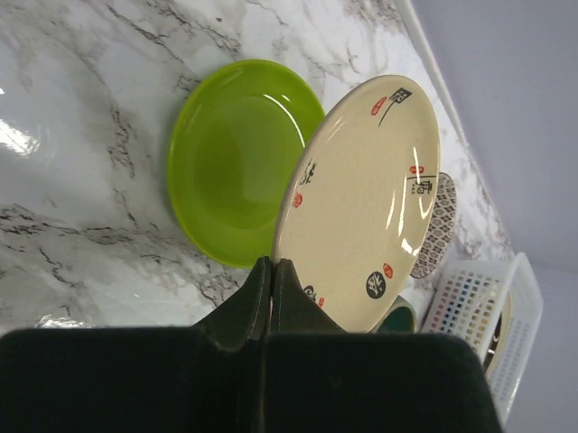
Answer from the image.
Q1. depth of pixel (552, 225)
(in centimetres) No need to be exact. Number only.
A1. 70

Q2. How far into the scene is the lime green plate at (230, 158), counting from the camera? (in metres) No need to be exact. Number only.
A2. 0.25

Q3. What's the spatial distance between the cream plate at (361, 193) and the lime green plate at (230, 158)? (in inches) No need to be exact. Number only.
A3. 4

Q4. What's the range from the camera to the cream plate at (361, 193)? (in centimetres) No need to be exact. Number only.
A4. 21

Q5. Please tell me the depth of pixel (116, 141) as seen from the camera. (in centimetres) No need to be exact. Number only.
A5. 21

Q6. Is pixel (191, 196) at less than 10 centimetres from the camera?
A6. no

